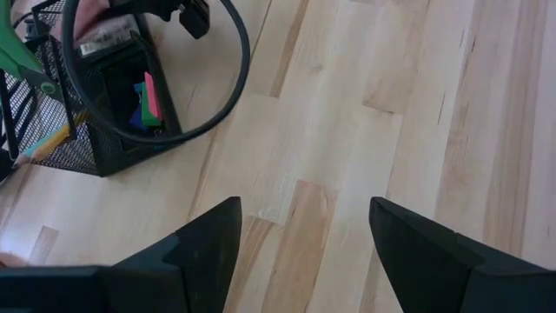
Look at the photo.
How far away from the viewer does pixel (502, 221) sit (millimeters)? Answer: 282 mm.
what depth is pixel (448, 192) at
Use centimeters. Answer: 29.2 cm.
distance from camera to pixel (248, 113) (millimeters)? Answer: 329 mm.
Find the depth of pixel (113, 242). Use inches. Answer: 12.2 in.
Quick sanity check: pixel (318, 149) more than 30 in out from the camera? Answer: No.
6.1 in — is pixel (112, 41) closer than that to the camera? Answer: No.
